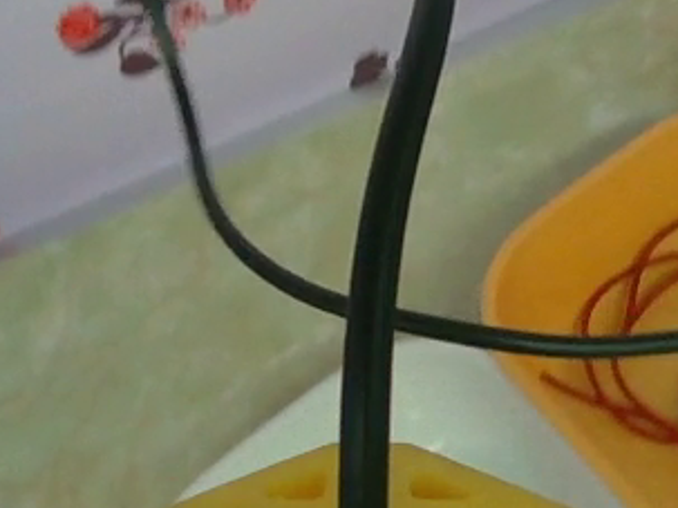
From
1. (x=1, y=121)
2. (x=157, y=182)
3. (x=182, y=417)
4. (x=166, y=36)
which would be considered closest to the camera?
(x=182, y=417)

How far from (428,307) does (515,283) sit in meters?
0.086

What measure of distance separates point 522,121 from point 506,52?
5.9 centimetres

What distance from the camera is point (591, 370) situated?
0.363 m

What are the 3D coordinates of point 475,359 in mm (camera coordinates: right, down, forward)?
(51, 38, 330)

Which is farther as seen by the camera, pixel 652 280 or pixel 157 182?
pixel 157 182

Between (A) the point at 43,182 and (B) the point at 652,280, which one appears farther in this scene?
(A) the point at 43,182

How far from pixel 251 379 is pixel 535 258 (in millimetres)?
163

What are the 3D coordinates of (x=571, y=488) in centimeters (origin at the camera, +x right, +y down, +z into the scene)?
(8.3, 8.2, 31.9)

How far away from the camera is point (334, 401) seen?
0.352m

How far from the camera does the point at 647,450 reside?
341 millimetres

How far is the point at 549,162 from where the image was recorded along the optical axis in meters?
0.453

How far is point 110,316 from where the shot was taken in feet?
1.658

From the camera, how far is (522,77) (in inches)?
19.50

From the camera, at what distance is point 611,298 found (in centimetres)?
38.5

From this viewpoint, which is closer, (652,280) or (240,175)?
(652,280)

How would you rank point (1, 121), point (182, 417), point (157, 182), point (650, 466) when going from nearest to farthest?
point (650, 466) → point (182, 417) → point (1, 121) → point (157, 182)

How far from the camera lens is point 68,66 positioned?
0.519 metres

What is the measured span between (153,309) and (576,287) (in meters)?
0.236

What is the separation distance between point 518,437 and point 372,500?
0.978 feet

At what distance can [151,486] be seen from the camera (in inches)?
16.94

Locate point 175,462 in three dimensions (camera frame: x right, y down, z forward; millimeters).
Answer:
(-78, 98, 432)

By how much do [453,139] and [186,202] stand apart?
167mm
